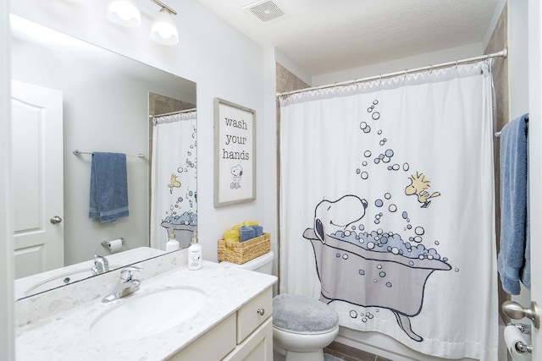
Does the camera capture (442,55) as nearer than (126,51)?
No

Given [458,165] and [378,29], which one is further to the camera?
[378,29]

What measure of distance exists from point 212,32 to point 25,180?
134 cm

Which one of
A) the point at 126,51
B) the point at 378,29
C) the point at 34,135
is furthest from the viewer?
the point at 378,29

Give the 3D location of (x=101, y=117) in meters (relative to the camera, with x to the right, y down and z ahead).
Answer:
(-0.75, -0.28, 1.14)

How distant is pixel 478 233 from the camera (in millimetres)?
1590

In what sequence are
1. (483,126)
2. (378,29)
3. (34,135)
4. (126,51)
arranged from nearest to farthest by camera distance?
(34,135) < (126,51) < (483,126) < (378,29)

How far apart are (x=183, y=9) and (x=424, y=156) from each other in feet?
5.72

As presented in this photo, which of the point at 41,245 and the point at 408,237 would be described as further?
the point at 408,237

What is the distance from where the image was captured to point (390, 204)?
180 centimetres

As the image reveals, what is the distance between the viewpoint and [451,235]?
162cm

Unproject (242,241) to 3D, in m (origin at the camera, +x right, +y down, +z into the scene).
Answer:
(-0.20, 0.42, 1.78)

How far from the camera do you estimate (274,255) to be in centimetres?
226

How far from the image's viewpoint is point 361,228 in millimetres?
1896

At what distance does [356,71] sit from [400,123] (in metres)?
1.13

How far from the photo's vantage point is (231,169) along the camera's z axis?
186cm

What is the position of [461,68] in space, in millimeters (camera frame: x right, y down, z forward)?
(1192, -698, 1615)

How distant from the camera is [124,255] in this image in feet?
4.01

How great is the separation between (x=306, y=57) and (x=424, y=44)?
979 mm

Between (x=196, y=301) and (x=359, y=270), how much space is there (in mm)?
1232

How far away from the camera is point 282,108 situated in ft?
7.22

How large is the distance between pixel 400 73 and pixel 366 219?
3.41 feet

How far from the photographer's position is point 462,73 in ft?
5.29
